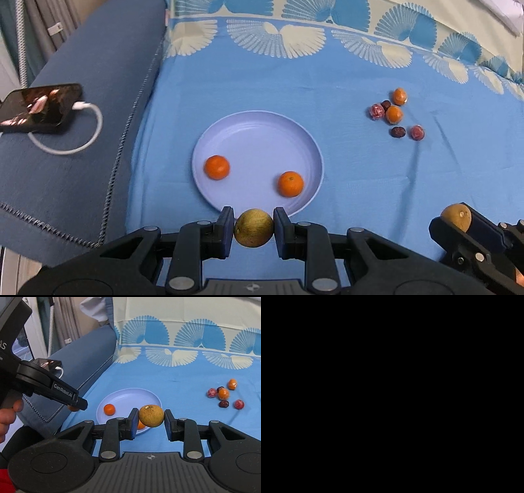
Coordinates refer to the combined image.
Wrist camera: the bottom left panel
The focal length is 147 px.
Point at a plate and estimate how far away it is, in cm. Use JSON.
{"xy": [133, 397], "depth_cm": 49.3}
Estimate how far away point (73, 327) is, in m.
1.011
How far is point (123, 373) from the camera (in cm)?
64.8
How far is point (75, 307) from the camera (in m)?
1.001
